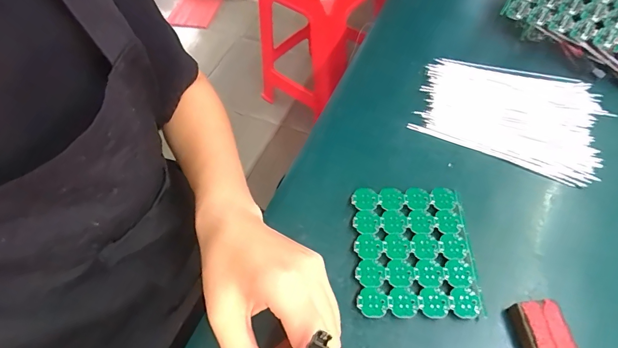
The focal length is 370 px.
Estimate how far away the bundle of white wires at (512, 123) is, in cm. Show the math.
Endpoints: (421, 85), (594, 140)
Real size ≈ 18.3 cm
Size in pixels = √((594 − 421)² + (140 − 85)²) = 182 px
Distance = focal length × real size ÷ size in pixels = 370 × 18.3 ÷ 182 = 37.2 cm
